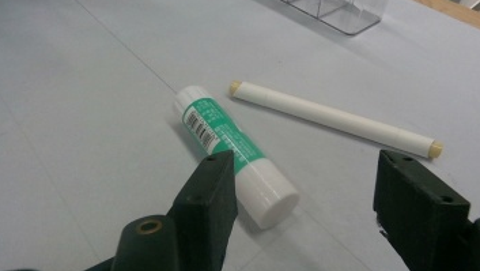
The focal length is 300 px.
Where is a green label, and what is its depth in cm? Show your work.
Pixel: (215, 131)
Edge pixels: (206, 150), (234, 124)
Span in pixels = √((234 − 206)² + (150 − 124)²) = 38 px
Real span ≈ 2.1 cm
Depth = focal length × real span / span in pixels = 300 × 2.1 / 38 = 16.6 cm
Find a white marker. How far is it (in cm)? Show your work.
Pixel: (389, 135)
Edge pixels: (232, 85), (440, 152)
Span in pixels = √((440 − 232)² + (152 − 85)²) = 219 px
Real span ≈ 14.4 cm
Depth = focal length × real span / span in pixels = 300 × 14.4 / 219 = 19.7 cm
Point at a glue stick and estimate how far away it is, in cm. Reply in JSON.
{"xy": [267, 194], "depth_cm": 13.9}
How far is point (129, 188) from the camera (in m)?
0.163
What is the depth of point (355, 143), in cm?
19.6
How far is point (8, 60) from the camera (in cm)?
22.3
